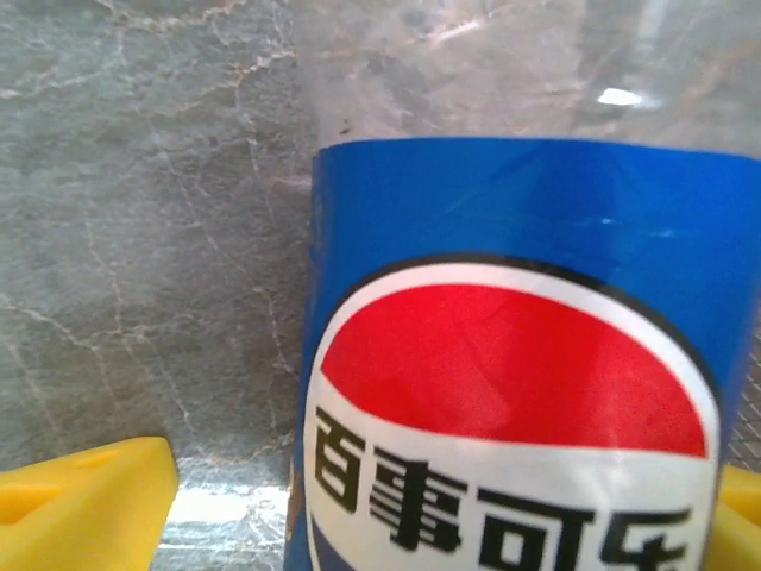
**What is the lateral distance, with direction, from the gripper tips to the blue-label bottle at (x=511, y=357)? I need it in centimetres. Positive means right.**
1.4

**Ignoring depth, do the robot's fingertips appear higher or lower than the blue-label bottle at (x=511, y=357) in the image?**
lower

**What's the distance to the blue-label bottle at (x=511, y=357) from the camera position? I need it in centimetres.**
4.9

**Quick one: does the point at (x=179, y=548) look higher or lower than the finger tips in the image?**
lower

